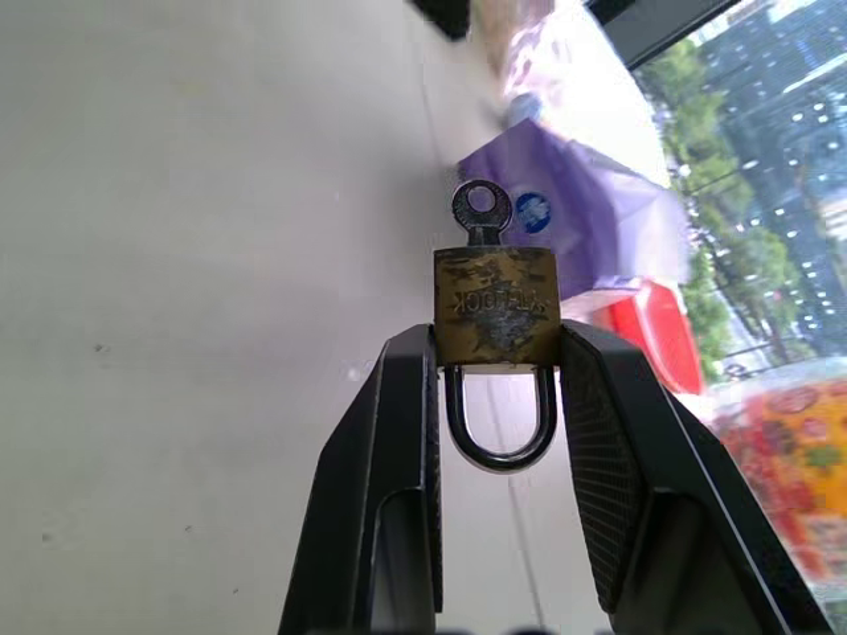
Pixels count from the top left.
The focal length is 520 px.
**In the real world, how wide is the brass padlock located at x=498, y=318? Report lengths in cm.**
2.3 centimetres

